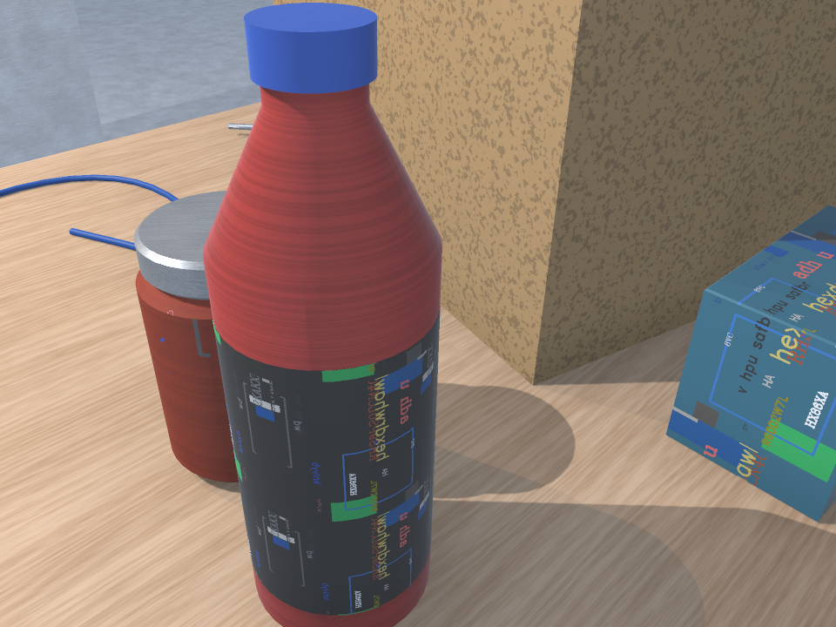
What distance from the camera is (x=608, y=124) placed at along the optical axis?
30.5cm

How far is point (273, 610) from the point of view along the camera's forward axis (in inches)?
9.97

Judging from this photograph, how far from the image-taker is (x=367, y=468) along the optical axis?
0.685 ft

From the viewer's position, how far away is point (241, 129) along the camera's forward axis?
0.633m

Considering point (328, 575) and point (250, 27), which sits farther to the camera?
point (328, 575)

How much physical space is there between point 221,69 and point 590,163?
9.878 ft

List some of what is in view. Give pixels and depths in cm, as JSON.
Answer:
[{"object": "bottle", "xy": [327, 330], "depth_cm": 18.0}]

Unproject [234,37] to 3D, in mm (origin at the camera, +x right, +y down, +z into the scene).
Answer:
(-847, -1278, 3482)

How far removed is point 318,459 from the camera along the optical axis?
203 mm

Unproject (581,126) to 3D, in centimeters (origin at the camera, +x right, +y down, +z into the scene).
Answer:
(6.5, -7.4, 29.8)

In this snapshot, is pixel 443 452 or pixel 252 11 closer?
pixel 252 11

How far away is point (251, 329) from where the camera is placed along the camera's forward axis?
18.5cm

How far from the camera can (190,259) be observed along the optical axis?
25.1 centimetres

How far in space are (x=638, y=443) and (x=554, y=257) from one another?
0.296 feet

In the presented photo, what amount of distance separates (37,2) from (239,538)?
1.240 metres

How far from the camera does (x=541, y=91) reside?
30.0 cm

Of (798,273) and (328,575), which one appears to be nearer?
(328,575)

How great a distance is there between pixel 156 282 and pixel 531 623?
17.4 cm
